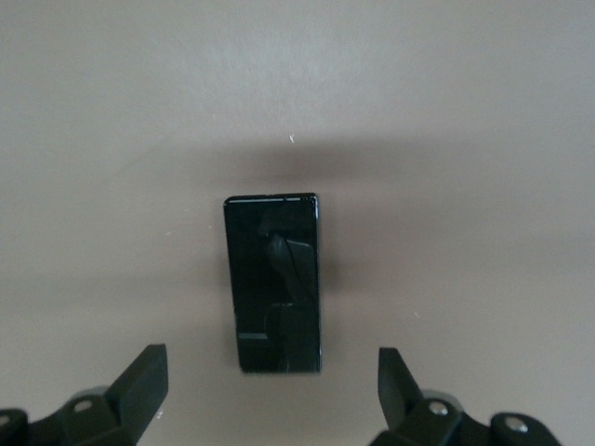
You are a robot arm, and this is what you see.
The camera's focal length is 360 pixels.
If I'm looking through this camera, how far away is the surface at <208, 230>? In centimeters, please. A rough figure will do. Format: JSON
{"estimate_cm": 28}

Between the surface at <458, 402> and the surface at <441, 62>, which is nearer the lens? Format: JSON
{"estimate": "surface at <441, 62>"}

Guess how far the surface at <573, 142> is from the lens. In centimeters, please. A rough figure will do. Format: JSON
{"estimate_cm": 26}

How far does the camera sit from the surface at <19, 276>? In centimeters, please. A rough figure will do. Format: JSON
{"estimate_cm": 29}

Which is the more faraway one, the surface at <472, 391> or the surface at <256, 84>? Format: JSON
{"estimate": "surface at <472, 391>"}

How far do you reckon the surface at <19, 276> is from the surface at <472, 391>? In centimeters, please. A rough figure will do. Format: JSON
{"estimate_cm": 41}

Now find how far the surface at <573, 142> is from the surface at <208, 230>. In centimeters, please. A rough figure will do. Format: JSON
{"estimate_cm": 28}

